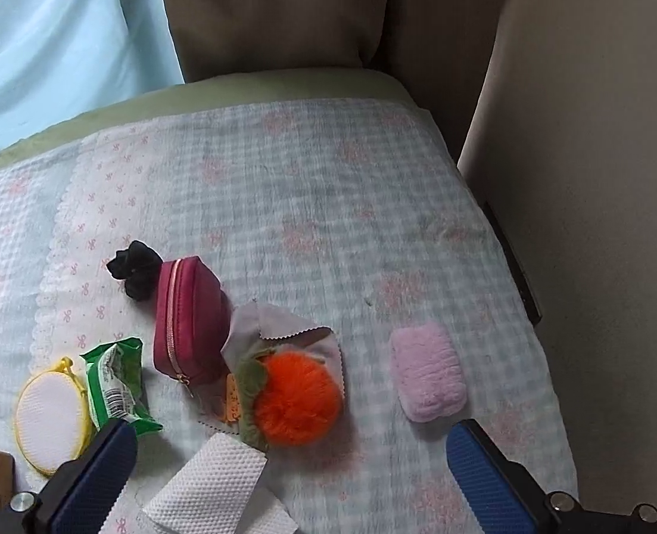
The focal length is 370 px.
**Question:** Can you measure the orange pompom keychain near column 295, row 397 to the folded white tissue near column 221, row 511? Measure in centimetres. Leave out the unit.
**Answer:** 10.9

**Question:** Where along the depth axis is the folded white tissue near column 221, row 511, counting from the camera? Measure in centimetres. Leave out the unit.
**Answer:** 22.2

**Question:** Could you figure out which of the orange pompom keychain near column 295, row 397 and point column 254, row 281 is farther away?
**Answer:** point column 254, row 281

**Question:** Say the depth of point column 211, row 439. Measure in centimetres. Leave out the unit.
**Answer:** 25.0

